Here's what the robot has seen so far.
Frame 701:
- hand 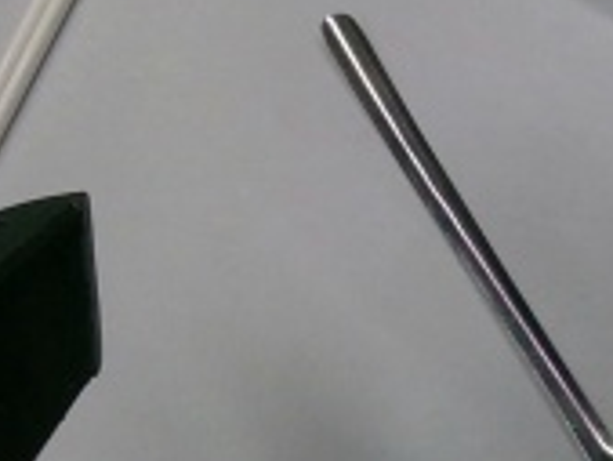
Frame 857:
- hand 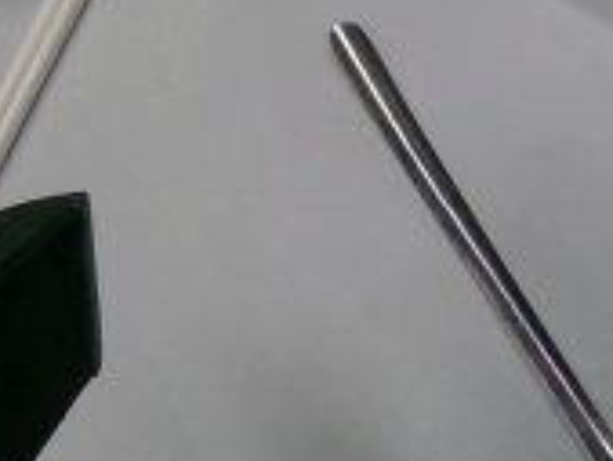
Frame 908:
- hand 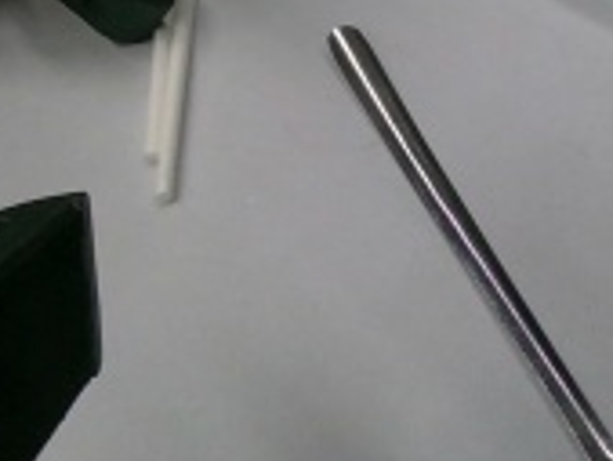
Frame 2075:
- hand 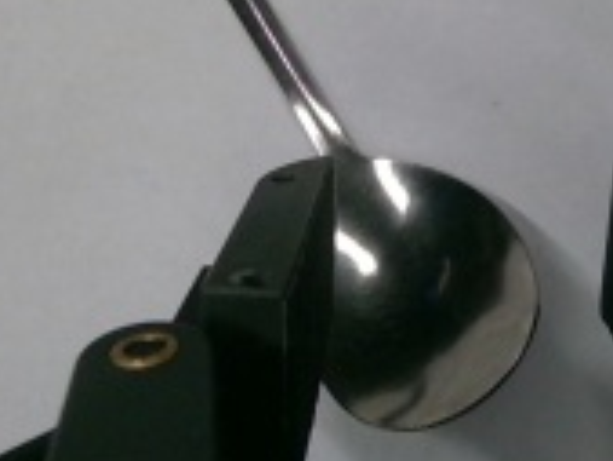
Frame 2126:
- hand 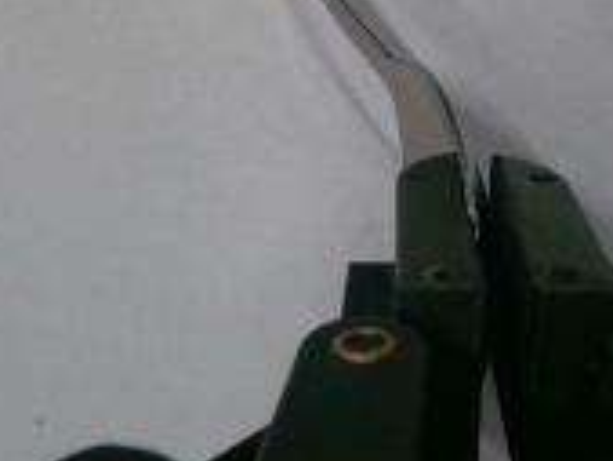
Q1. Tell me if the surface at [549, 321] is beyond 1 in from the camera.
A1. Yes

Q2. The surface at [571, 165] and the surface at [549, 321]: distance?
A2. 2.0 in

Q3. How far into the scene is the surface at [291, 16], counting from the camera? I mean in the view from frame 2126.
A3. 5.3 in

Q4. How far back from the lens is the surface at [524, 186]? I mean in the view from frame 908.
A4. 6.8 in

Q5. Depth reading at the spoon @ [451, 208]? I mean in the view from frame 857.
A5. 6.8 in

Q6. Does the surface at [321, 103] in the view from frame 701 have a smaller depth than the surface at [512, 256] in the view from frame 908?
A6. No

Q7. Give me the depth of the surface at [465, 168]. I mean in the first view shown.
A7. 6.8 in

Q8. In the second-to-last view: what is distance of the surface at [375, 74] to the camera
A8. 5.7 in

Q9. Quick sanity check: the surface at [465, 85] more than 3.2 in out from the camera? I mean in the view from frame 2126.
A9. Yes

